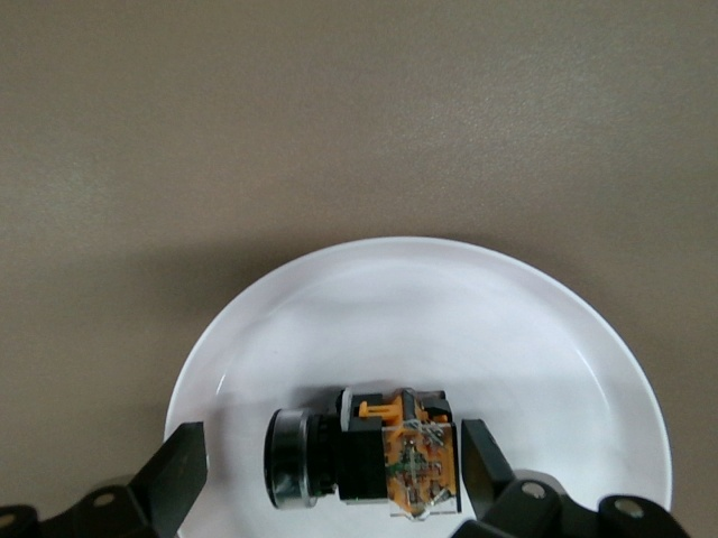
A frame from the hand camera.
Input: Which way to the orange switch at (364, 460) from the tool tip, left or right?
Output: right
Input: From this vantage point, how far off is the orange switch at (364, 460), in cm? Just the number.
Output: 14.9
